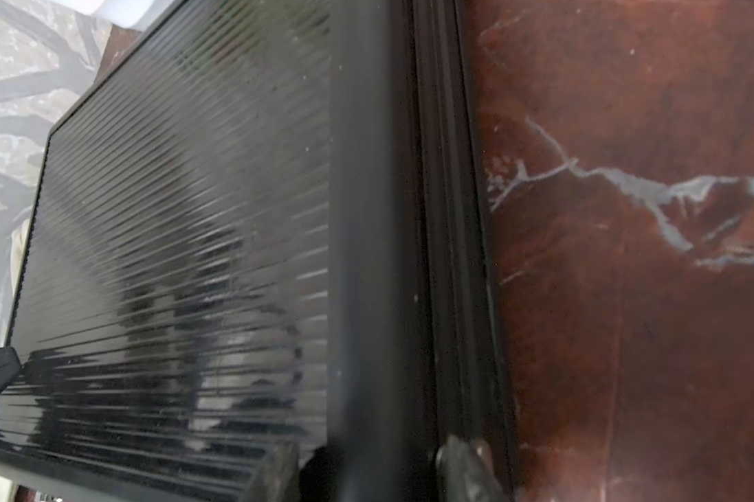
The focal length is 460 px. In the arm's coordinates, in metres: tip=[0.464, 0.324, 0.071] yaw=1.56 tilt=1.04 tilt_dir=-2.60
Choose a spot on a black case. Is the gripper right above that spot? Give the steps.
Black case: pixel (256, 296)
Going straight down, the gripper lands at: (369, 462)
Offset right in the picture ≈ -0.034 m
Offset up in the picture ≈ 0.035 m
Picture right, in the arm's axes = (cos(yaw), sin(yaw)) = (cos(1.56), sin(1.56)) = (0.011, 1.000)
Picture up, in the arm's axes = (-sin(yaw), cos(yaw)) = (-1.000, 0.011)
Move = offset right · picture right + offset up · picture up = -0.034 · (0.011, 1.000) + 0.035 · (-1.000, 0.011) = (-0.035, -0.034) m
Goal = tip + move = (0.464, 0.324) + (-0.035, -0.034) = (0.429, 0.290) m
Distance to move = √((-0.035)² + (-0.034)²) = 0.049 m
Lined up (within 0.02 m)? 0.049 ≥ 0.02, so no
